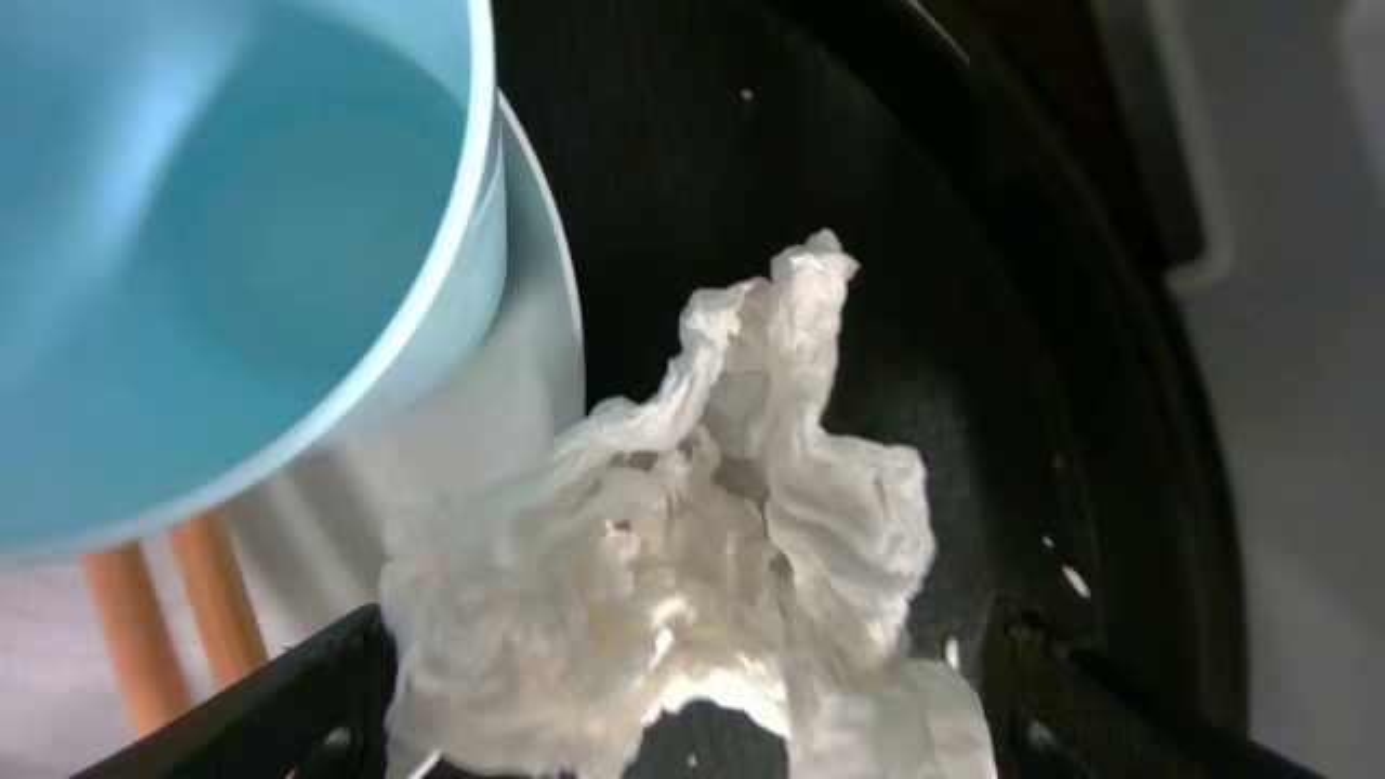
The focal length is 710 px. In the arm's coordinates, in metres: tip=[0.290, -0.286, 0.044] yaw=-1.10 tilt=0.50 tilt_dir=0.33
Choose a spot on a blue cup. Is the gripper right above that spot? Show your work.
Blue cup: pixel (252, 182)
Spot straight below the gripper: (681, 610)
Error right in the picture ≈ -0.083 m
Error up in the picture ≈ 0.076 m
Picture right, in the arm's axes = (cos(yaw), sin(yaw)) = (cos(-1.10), sin(-1.10)) = (0.454, -0.891)
Picture up, in the arm's axes = (-sin(yaw), cos(yaw)) = (0.891, 0.454)
Move = error right × picture right + error up × picture up = -0.083 × (0.454, -0.891) + 0.076 × (0.891, 0.454) = (0.030, 0.108) m
New position = tip + move = (0.290, -0.286) + (0.030, 0.108) = (0.320, -0.178) m
Length of the move = √(0.030² + 0.108²) = 0.112 m
Lined up (within 0.02 m)? 0.112 ≥ 0.02, so no
